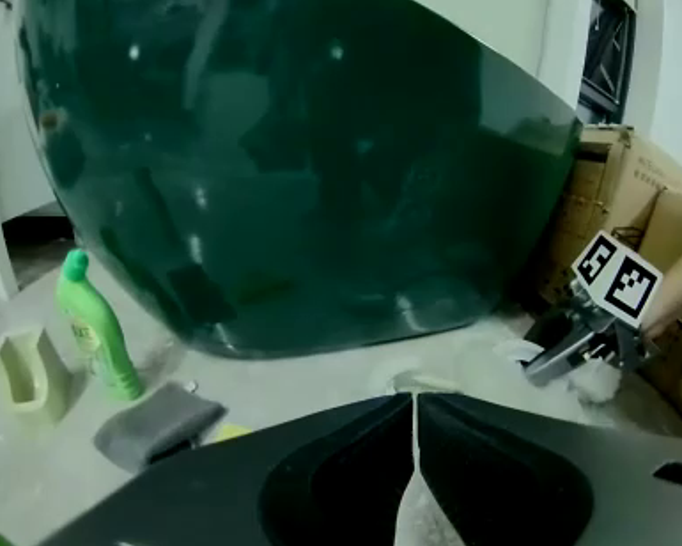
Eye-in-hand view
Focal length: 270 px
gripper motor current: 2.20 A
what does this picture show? a gripper's view of a large glossy green curved object with a green bottle and a few other items on the pale surface around it.
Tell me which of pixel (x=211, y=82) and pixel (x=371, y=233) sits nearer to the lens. Pixel (x=211, y=82)
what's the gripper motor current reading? 2.20 A
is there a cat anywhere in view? no, there's no cat
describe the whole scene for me a big, shiny dark green curved object takes up most of the view, sitting over a pale surface. on the left there's a green bottle, a cream-colored container and a grey cloth or sponge-like item, while cardboard boxes and another device with black-and-white square markers are on the right. the dark gripper fingers show at the bottom.
